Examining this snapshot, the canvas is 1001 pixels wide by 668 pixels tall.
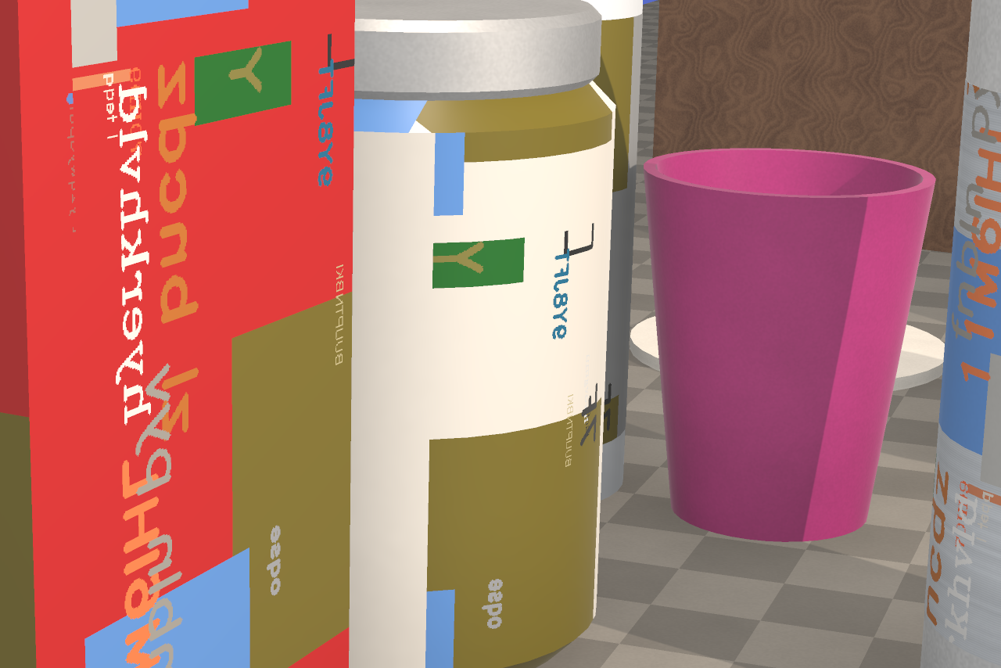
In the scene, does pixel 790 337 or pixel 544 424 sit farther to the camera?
pixel 790 337

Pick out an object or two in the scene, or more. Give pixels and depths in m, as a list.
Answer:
- cup (780, 330): 0.507 m

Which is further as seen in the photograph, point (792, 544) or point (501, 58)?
point (792, 544)

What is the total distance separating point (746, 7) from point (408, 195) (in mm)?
514

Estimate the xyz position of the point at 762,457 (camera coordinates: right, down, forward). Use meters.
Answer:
(0.063, 0.029, 0.519)

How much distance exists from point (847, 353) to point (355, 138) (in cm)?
16.2

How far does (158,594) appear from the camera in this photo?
32.9 cm

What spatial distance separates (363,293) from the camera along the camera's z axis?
405 millimetres

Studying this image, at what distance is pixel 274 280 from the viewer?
1.145 feet

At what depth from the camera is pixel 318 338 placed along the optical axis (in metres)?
0.365

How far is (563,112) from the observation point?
16.30 inches

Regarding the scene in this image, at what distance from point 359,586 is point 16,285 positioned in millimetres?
145

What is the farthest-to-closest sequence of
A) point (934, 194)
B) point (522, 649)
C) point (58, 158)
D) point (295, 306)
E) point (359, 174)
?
point (934, 194) > point (522, 649) > point (359, 174) > point (295, 306) > point (58, 158)

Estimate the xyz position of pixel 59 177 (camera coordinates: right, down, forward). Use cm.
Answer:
(-6.0, -2.1, 29.4)

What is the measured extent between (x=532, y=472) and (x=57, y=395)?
143mm

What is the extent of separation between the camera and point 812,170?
55.9 centimetres

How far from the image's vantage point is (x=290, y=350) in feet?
1.170

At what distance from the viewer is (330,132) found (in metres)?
0.359
